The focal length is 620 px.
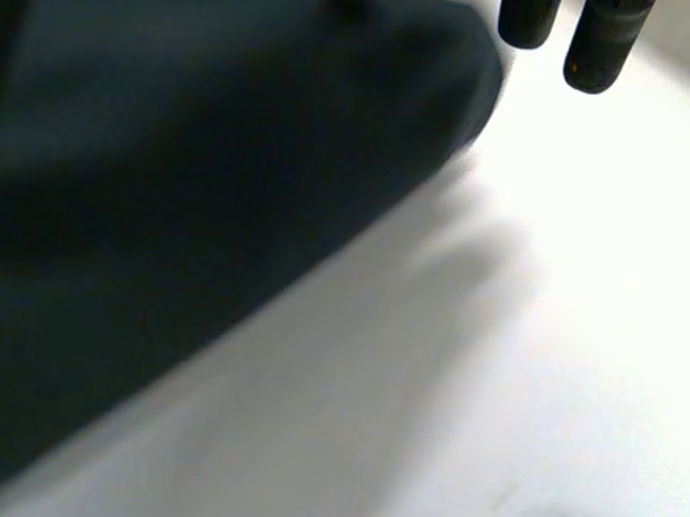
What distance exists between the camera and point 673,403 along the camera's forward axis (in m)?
0.205

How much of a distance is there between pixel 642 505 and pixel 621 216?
15.6 centimetres

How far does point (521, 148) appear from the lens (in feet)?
0.973

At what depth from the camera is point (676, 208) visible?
0.322 m

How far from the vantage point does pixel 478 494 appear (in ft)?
0.493

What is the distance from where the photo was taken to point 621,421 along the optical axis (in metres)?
0.189

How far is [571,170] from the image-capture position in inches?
11.90

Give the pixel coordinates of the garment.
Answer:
(181, 157)

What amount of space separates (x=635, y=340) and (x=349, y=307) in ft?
0.369

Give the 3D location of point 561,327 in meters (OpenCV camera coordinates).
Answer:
(0.072, 0.023, 0.210)

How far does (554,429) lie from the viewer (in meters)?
0.175

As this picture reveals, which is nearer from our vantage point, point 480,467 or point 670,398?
point 480,467

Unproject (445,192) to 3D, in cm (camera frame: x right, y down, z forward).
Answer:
(3.9, -2.6, 23.9)

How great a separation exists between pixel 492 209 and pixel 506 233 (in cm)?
1.3

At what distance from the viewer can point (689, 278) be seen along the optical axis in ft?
0.888

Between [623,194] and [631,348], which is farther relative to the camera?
[623,194]

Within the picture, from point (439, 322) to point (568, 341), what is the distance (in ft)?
0.161

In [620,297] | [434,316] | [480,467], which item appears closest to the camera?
[480,467]
